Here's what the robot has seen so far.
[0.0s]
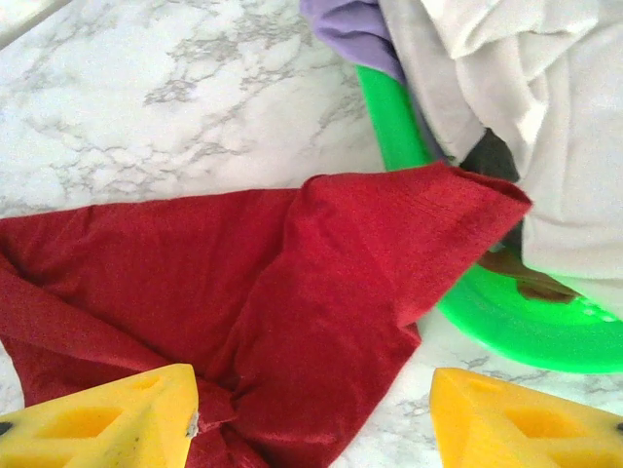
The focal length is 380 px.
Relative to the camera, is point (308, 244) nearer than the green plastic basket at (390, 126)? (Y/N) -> N.
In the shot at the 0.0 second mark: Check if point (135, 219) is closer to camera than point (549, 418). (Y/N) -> N.
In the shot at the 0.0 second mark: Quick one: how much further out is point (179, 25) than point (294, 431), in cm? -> 8.3
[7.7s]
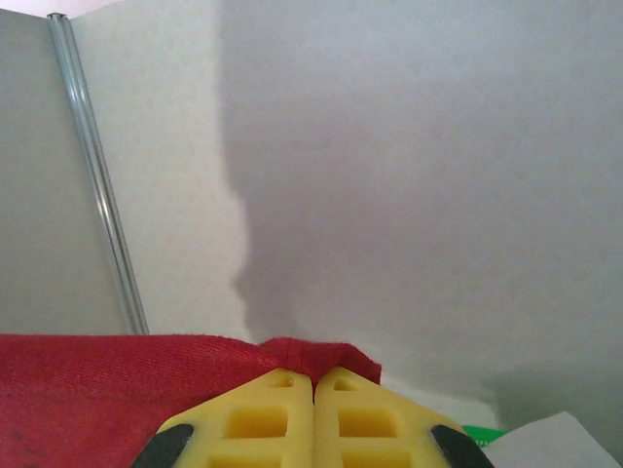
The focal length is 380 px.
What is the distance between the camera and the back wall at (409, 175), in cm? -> 66.5
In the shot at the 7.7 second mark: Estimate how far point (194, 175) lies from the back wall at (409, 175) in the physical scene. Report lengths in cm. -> 46.4
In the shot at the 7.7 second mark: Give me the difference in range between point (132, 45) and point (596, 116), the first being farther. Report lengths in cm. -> 25.3
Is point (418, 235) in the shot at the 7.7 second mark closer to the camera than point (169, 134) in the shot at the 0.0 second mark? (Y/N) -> N.
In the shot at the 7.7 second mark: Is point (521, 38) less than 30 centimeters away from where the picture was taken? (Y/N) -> N.
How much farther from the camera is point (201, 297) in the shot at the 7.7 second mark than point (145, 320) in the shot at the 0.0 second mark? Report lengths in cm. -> 60.9
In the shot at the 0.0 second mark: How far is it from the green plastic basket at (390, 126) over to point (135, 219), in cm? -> 27.8
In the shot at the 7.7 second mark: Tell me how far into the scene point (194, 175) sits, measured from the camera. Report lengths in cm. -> 84.2
